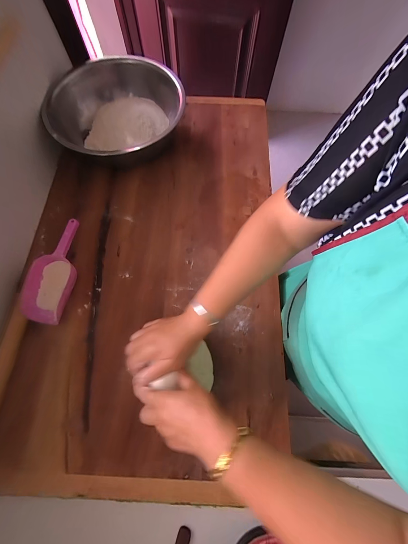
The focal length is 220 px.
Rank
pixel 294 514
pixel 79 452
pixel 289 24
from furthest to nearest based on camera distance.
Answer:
1. pixel 289 24
2. pixel 79 452
3. pixel 294 514

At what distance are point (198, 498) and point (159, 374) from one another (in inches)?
11.24

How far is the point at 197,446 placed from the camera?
26.1 cm

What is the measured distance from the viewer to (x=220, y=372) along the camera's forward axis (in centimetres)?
43.6

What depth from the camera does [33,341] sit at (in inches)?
18.61

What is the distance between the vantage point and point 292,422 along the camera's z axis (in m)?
0.78

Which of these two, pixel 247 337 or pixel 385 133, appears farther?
pixel 247 337

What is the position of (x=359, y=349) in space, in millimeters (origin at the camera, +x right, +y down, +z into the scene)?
(121, 60, 171)

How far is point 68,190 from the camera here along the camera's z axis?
0.59 metres

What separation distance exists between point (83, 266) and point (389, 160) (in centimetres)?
56.8

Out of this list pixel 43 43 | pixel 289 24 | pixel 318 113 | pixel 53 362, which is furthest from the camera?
pixel 318 113

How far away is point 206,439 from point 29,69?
1.08 meters

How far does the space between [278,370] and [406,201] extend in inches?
16.07

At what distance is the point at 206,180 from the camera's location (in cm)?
60.8

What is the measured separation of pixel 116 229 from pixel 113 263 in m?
0.09

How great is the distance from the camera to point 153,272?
1.718 feet

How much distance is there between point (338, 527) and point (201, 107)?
0.94m

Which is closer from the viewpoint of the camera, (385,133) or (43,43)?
(385,133)

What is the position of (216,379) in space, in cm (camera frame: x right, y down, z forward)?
(2.5, 20.9, 42.9)

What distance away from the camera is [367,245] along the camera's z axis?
0.17m

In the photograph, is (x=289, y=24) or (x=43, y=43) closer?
(x=43, y=43)

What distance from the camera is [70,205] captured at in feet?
1.93

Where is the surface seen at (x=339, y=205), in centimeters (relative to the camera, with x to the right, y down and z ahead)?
(13.2, -6.5, 21.5)
